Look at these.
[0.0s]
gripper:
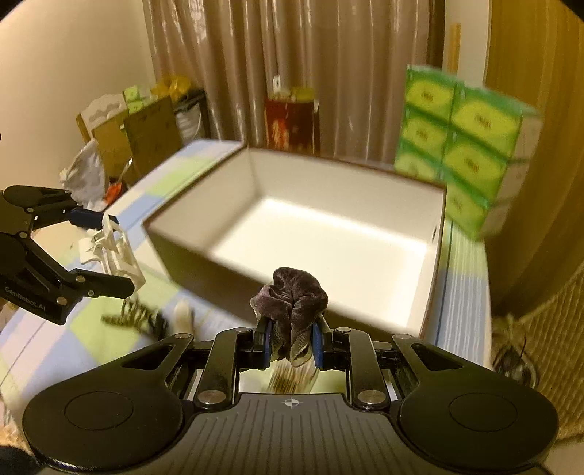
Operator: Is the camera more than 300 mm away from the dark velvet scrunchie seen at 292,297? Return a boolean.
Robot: false
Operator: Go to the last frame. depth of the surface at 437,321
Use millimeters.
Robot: around 321 mm
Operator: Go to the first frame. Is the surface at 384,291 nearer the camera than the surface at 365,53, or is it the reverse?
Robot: the surface at 384,291
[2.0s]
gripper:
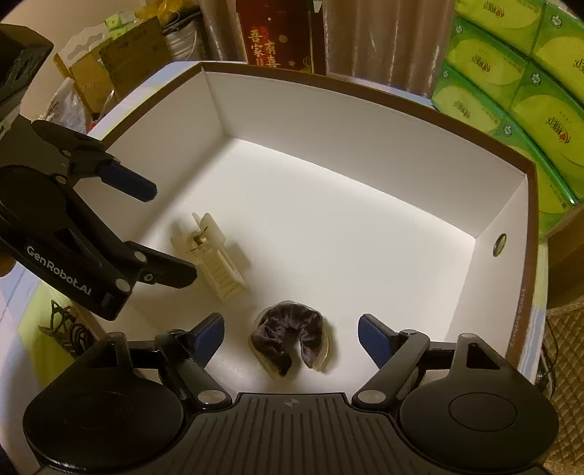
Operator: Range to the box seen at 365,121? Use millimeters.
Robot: around 208 mm
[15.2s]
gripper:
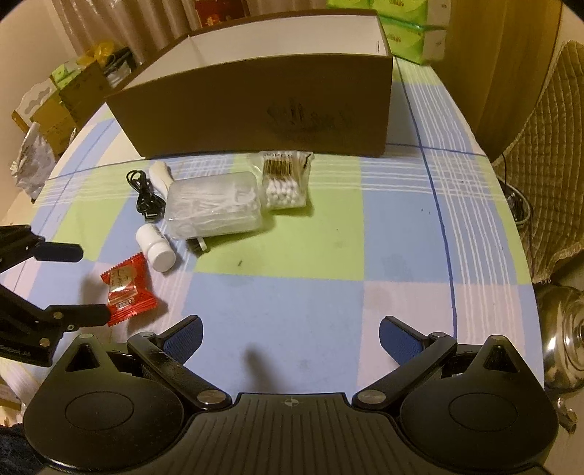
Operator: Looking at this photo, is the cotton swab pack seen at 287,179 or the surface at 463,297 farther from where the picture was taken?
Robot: the cotton swab pack seen at 287,179
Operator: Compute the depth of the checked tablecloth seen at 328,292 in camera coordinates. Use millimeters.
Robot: around 210 mm
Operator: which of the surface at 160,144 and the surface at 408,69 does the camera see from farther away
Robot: the surface at 408,69
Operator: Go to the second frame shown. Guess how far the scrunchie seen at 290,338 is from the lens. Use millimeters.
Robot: around 198 mm
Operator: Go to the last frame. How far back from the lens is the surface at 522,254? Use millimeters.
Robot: around 193 mm
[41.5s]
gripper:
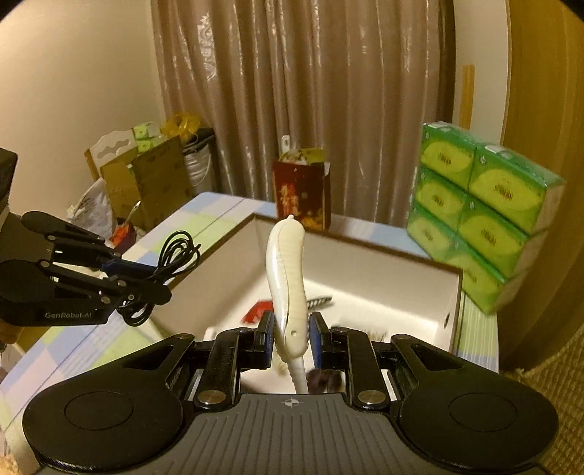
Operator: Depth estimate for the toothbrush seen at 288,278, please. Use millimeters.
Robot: around 157 mm
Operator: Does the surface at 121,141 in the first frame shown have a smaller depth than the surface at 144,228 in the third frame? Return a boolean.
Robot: false
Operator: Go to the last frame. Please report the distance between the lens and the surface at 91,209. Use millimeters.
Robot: around 1021 mm
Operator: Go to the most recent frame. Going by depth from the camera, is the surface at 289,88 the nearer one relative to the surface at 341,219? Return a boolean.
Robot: false
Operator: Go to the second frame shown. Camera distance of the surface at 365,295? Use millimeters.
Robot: around 230 mm
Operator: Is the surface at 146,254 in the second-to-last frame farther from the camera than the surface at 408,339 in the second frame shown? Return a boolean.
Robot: true
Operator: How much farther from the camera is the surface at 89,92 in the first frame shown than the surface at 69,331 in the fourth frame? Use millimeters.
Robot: 766 mm
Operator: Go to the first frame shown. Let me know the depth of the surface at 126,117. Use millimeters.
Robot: around 970 mm
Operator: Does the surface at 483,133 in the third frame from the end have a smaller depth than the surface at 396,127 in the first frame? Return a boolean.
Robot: true
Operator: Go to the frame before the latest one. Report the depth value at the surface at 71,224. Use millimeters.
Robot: around 314 mm
